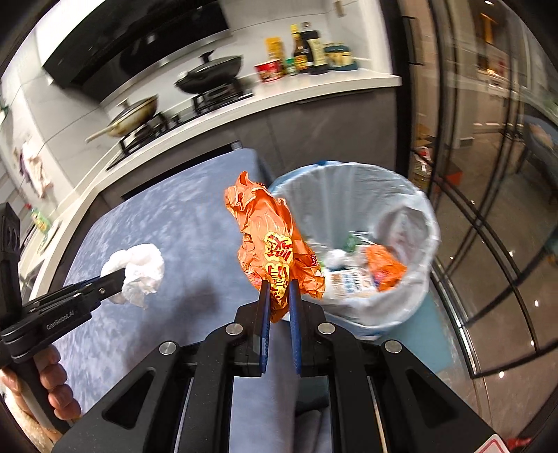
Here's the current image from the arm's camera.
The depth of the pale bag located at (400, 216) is 31 centimeters.
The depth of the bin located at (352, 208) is 39 centimeters.
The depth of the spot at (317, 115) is 67 centimeters.
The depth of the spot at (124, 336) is 23 centimeters.
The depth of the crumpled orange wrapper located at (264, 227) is 13 centimeters.
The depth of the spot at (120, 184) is 72 centimeters.
